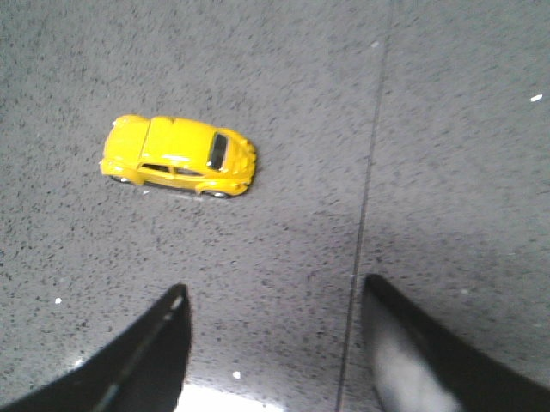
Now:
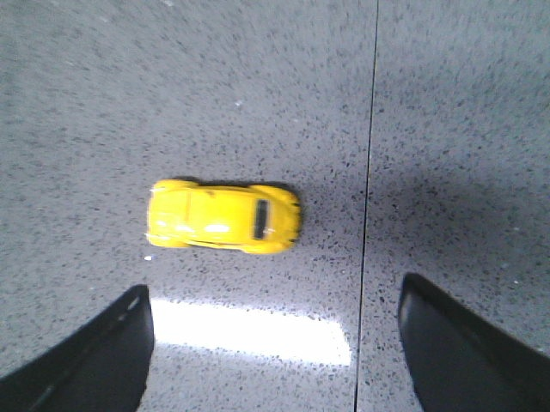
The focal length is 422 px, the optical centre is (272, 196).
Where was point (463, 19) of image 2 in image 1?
[465, 31]
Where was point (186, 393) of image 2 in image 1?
hidden
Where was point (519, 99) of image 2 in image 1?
[511, 98]
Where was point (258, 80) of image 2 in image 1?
[278, 53]
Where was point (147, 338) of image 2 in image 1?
on the gripper
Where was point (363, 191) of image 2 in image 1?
[366, 159]
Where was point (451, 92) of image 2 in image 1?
[452, 85]
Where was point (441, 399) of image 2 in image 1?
on the gripper
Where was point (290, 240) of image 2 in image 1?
moved
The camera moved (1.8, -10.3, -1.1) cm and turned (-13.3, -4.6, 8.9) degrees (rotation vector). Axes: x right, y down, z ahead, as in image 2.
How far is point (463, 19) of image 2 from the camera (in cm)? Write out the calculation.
Same point in image 1: (465, 31)
Lens distortion: small
Without the rotation = (465, 31) rotated by (13.3, 4.6, -8.9) degrees = (498, -145)
Shift in y = -145 - 19 = -164 px
Pixels from centre = -145 - 196 = -341 px
Depth = (focal length * move down - pixels from centre * move ahead) / shift = (422 * (-10.3) - (-341) * (-1.1)) / (-164) = (-4346.6 - 375.1) / (-164) = -4721.7 / (-164) = 28.8 cm
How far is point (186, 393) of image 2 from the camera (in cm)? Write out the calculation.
Same point in image 1: hidden, so can't triangulate
Depth ~ 29.8 cm
